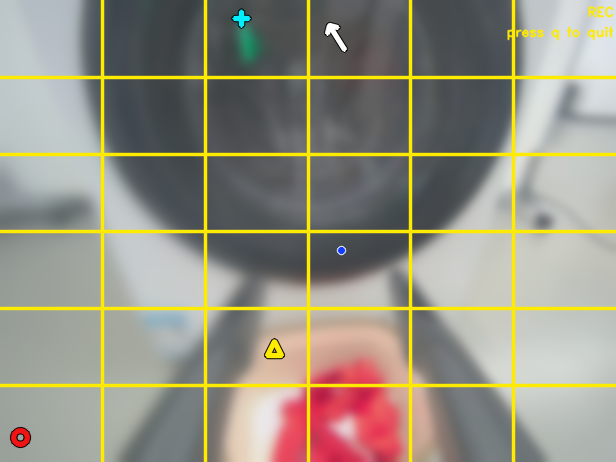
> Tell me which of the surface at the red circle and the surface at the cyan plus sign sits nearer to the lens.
surface at the cyan plus sign
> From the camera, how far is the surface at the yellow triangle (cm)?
48.3
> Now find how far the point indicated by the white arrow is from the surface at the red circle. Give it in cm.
71.7
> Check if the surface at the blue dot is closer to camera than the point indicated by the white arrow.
no
